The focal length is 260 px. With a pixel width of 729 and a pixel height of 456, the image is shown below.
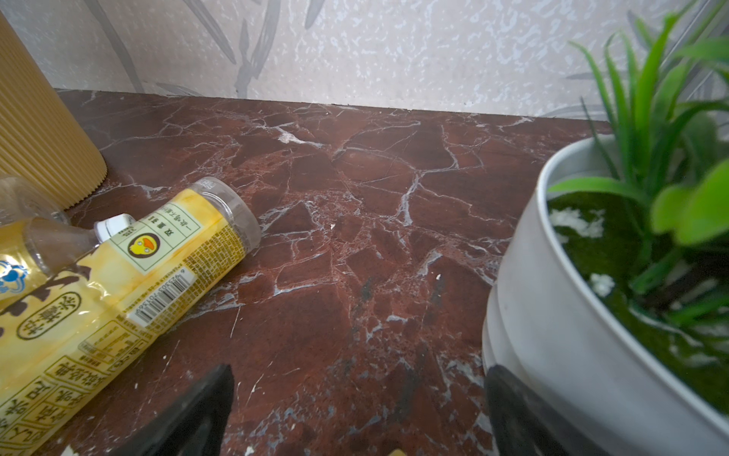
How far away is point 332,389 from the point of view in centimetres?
15.6

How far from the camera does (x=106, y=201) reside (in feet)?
0.88

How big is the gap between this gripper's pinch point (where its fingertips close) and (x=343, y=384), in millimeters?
74

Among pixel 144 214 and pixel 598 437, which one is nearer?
pixel 598 437

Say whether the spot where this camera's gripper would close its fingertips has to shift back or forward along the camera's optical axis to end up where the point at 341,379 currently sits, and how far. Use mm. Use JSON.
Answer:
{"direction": "forward", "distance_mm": 65}

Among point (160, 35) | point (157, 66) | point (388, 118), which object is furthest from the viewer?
point (157, 66)

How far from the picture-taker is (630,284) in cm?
9.7

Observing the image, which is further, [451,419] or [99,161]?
[99,161]

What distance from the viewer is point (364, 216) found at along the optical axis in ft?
0.81

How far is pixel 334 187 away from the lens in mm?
276

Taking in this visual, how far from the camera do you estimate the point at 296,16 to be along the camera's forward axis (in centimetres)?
35.8

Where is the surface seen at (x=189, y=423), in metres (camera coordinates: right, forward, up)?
(-0.046, 0.070, -0.050)

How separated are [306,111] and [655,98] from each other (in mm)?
373

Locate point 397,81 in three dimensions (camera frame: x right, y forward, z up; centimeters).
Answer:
(6.5, 38.9, 21.1)

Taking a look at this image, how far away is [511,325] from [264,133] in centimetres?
34.6

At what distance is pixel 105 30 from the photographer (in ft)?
1.35

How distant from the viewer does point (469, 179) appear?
282 millimetres

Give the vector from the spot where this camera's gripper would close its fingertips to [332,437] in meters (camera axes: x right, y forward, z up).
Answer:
(-0.012, 0.047, -0.057)

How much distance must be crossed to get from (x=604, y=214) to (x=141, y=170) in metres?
0.41

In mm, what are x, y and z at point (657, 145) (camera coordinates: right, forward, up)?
(104, 88, 27)

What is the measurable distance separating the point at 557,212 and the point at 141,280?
225 mm

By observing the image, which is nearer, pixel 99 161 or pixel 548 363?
pixel 548 363

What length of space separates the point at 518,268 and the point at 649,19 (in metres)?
0.42

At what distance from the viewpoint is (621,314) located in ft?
0.30

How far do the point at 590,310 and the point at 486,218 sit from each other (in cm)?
18.6

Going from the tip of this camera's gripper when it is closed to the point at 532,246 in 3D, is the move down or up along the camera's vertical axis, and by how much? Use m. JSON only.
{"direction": "up", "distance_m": 0.045}

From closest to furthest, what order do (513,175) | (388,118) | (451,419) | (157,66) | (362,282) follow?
(451,419) < (362,282) < (513,175) < (388,118) < (157,66)
